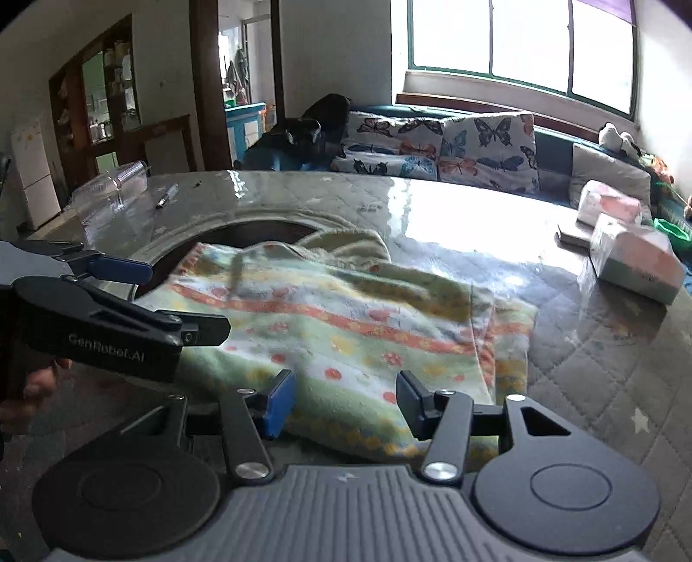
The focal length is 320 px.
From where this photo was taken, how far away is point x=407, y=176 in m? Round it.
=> Estimated at 1.6 m.
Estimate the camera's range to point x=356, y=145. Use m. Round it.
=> Somewhere near 1.7 m.
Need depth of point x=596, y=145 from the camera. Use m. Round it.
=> Maybe 1.4 m.
